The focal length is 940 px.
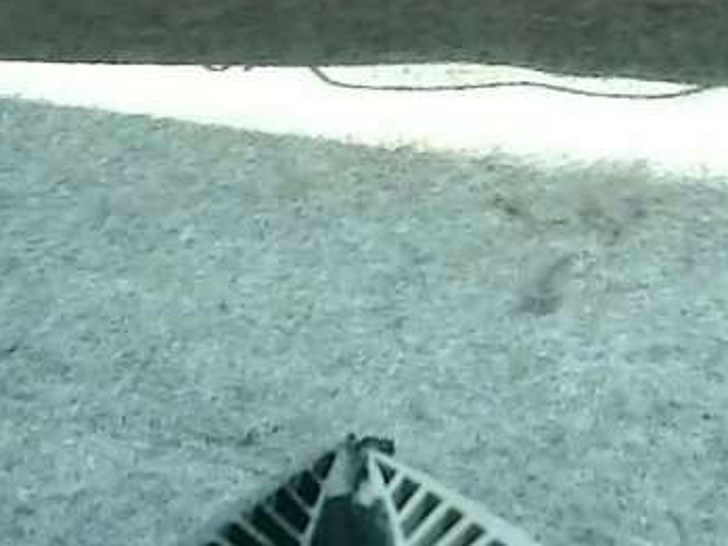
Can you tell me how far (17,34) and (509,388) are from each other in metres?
0.32

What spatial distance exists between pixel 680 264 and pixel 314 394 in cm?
11.8

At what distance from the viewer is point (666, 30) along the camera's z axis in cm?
38.6

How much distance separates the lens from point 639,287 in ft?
0.91

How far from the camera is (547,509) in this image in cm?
22.7

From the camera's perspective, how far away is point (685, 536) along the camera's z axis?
216 mm

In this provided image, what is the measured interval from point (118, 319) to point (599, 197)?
161mm

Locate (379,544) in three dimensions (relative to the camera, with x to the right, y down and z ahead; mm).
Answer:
(2, 33, 115)

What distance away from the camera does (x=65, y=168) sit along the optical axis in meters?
0.37

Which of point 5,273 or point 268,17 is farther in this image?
point 268,17

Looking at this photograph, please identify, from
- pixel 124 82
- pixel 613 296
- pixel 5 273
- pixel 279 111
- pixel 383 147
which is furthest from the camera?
pixel 124 82

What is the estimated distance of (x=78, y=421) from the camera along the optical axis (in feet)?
0.89

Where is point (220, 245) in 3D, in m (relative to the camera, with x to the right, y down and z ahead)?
(-0.048, -0.009, 0.322)

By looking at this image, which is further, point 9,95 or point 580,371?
point 9,95

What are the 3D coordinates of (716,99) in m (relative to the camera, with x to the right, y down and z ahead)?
(0.130, -0.064, 0.346)

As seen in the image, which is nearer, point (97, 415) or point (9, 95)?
point (97, 415)

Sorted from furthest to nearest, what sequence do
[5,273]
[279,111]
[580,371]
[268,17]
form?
[268,17]
[279,111]
[5,273]
[580,371]

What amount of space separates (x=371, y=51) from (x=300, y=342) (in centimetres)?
16.9

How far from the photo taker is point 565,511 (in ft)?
0.74

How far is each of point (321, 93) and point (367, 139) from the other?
0.04m

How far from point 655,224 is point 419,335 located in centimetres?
8.7

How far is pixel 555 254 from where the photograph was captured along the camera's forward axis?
29.4 centimetres

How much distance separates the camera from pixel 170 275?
312mm
